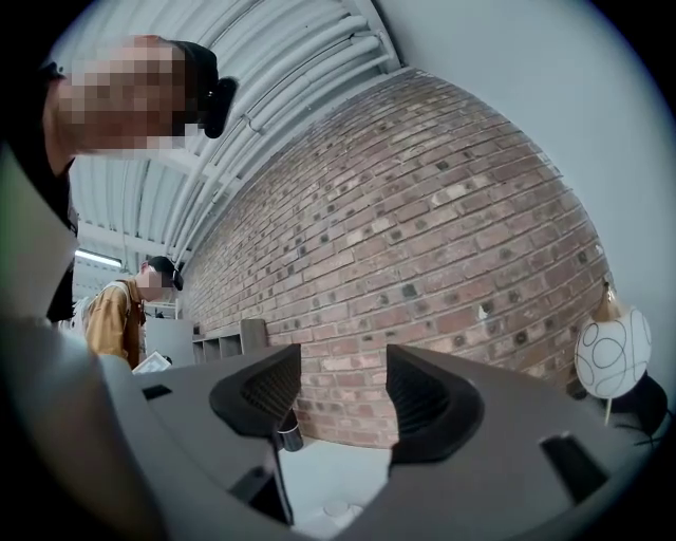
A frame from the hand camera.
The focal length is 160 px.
[INFO] line length the point at (x=413, y=284) to the point at (x=365, y=262) (centimetres): 17
[INFO] viewer distance to the point at (x=365, y=262) (centimetres): 53
[INFO] distance the point at (x=306, y=352) to the point at (x=219, y=294) (centimetres): 100
[INFO] the point at (x=306, y=352) z-depth (centimetres): 58
[INFO] depth difference (the point at (x=231, y=313) farther than the point at (x=380, y=291)) (centimetres): 45
[INFO] sensor-to-point at (x=413, y=284) distance (centimetres): 44
